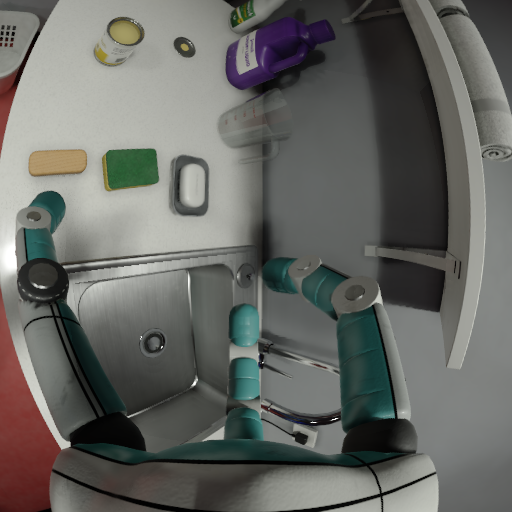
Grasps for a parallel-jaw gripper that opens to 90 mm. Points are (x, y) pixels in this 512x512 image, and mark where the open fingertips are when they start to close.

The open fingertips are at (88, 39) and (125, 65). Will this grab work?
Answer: No

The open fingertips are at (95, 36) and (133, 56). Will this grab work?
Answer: Yes

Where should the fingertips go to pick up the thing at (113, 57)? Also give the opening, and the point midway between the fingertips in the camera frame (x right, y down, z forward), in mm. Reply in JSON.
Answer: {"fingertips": [[97, 33], [136, 52]], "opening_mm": 90, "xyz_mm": [-246, -379, 260]}

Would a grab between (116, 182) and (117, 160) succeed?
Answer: No

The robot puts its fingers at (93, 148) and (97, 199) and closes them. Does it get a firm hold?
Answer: No

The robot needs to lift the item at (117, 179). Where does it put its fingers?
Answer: [[126, 146], [131, 194]]

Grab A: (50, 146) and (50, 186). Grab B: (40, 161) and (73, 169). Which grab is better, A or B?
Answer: A

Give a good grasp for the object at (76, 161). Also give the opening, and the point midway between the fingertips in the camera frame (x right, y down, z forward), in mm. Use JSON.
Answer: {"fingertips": [[56, 184], [57, 147]], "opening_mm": 59, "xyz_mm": [-301, -137, 261]}

